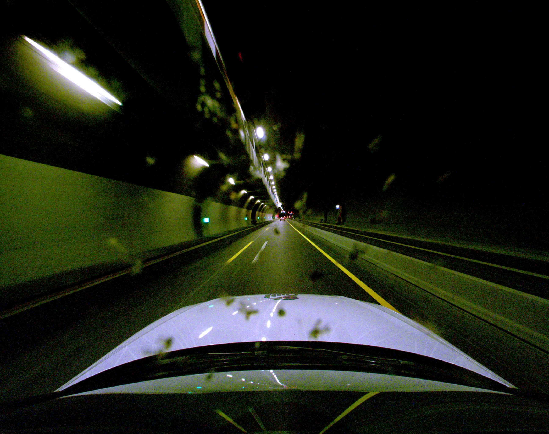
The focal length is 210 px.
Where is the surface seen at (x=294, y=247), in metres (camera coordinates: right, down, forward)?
(0.81, 1.56, 10.33)

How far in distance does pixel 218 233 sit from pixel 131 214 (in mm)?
11127

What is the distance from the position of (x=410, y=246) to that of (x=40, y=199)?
13644mm

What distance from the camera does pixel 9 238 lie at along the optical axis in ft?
16.1

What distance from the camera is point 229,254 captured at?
28.3 ft

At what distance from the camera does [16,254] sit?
16.3ft

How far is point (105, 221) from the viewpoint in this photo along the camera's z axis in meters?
7.62

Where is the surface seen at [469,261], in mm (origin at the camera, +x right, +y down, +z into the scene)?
(6127, 1446, 6597)

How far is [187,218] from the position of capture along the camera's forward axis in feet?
47.3

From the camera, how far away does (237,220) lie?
98.9 ft

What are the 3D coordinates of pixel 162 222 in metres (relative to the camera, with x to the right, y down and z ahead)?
(-6.39, 0.36, 11.35)

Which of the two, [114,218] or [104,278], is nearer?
[104,278]

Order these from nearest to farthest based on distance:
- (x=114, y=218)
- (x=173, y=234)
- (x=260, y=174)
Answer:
1. (x=114, y=218)
2. (x=173, y=234)
3. (x=260, y=174)

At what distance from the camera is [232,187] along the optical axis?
21.8m

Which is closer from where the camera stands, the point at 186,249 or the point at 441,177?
the point at 186,249

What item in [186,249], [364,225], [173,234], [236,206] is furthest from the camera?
[236,206]

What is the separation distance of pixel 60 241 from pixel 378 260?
936 centimetres

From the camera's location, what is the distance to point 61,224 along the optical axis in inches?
239

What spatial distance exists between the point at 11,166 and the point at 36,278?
9.05ft

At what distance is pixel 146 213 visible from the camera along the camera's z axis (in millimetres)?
9966

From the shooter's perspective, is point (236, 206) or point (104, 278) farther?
point (236, 206)

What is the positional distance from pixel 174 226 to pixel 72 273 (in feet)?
22.7

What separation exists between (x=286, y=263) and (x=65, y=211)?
6.89m
